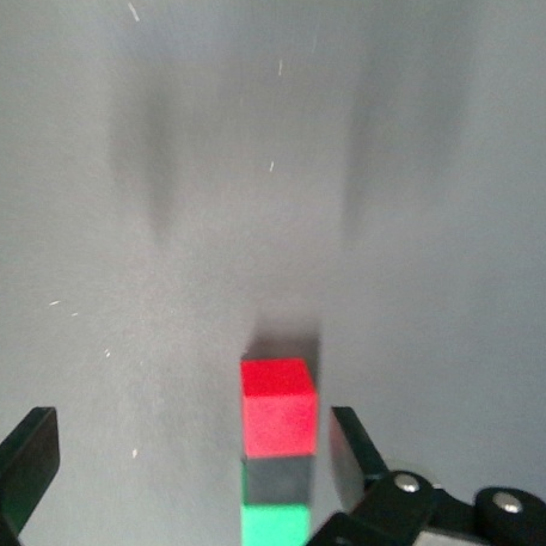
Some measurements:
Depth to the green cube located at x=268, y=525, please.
0.274 m
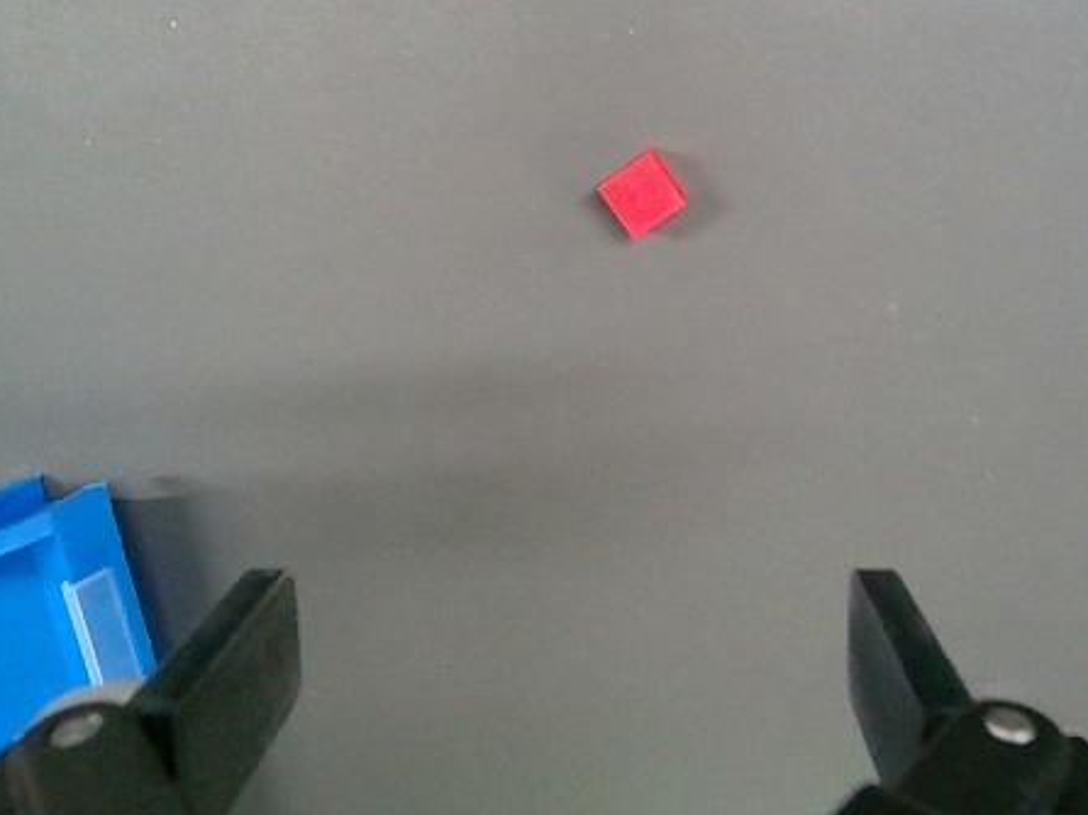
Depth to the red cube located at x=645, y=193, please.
0.550 m
